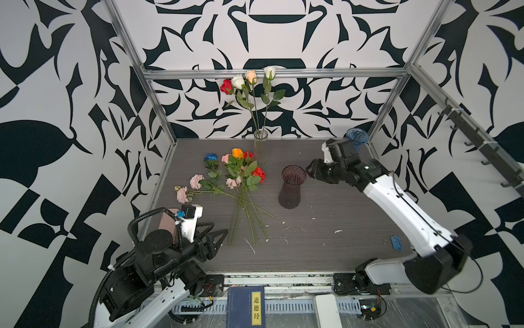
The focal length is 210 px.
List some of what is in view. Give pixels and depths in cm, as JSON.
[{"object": "peach rose stem", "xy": [251, 76], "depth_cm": 88.4}, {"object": "white rectangular device", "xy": [326, 310], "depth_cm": 66.4}]
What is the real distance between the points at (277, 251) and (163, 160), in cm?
82.5
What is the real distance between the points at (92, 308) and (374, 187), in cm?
66.8
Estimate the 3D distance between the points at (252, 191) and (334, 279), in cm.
49.1
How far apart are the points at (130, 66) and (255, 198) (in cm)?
80.3
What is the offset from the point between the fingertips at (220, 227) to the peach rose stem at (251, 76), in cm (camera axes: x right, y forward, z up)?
8.1, 25.7, 56.2
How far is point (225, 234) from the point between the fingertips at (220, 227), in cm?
4.0
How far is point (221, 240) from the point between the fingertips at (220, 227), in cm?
5.2
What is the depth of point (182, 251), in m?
0.518
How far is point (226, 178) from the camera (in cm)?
103.0
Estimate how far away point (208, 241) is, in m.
0.539
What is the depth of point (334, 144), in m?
0.594
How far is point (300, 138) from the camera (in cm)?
129.1
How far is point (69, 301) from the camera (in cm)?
58.4
